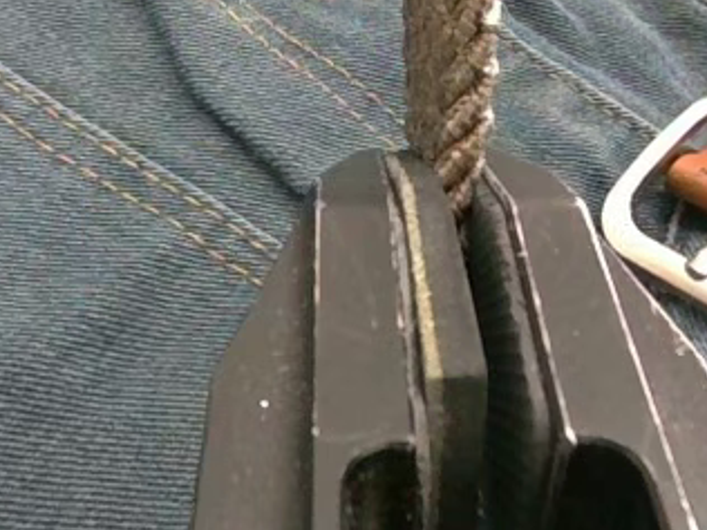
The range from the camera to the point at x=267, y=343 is 0.065 m.
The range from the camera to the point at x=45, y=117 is 0.174 m.
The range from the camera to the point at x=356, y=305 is 0.065 m.
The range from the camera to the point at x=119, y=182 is 0.168 m.
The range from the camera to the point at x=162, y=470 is 0.141 m.
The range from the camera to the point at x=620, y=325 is 0.065 m.
